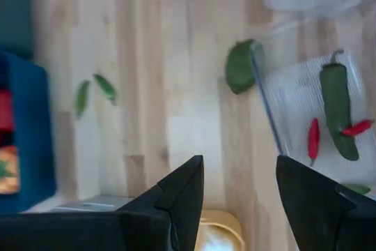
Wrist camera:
Q: Camera distance of the green pepper at (337,104)? Answer in a sentence.
A: From where the picture was taken, the green pepper at (337,104) is about 28.9 cm away.
Q: Would you say the green pepper at (337,104) is left or right of the gripper? Answer in a sentence.
A: Measured against the claw, the green pepper at (337,104) lies right.
